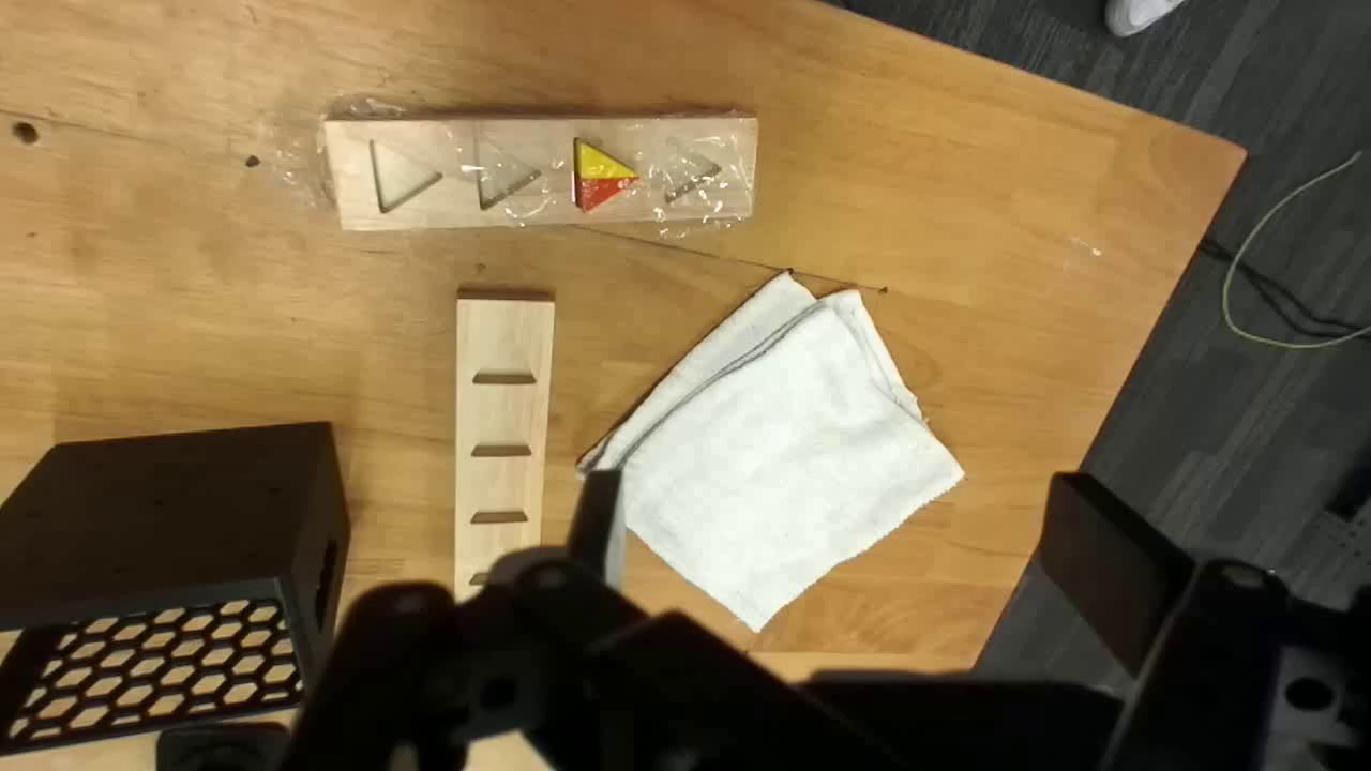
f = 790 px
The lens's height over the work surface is 42.6 centimeters.
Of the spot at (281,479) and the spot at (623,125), the spot at (623,125) is lower.
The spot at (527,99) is 0.0 centimeters above the work surface.
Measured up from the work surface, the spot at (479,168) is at 1.5 centimeters.
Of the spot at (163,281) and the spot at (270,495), the spot at (163,281) is lower.
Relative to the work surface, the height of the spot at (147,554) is 11.1 centimeters.
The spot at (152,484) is 5.0 centimeters above the work surface.
